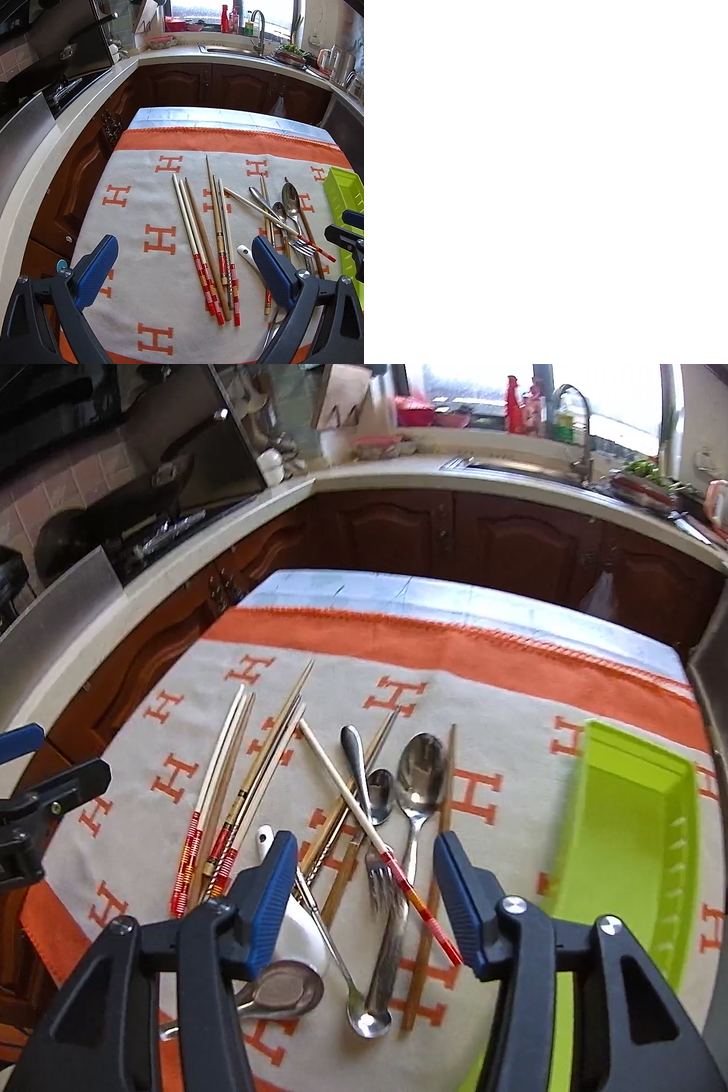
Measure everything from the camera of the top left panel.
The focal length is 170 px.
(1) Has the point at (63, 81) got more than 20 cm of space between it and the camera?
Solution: yes
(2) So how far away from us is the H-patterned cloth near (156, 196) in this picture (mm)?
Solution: 286 mm or so.
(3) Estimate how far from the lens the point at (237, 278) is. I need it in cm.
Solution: About 20 cm.
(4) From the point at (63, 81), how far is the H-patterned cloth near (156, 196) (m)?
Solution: I'd say 0.58 m.
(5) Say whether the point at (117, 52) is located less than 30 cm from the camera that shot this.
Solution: no
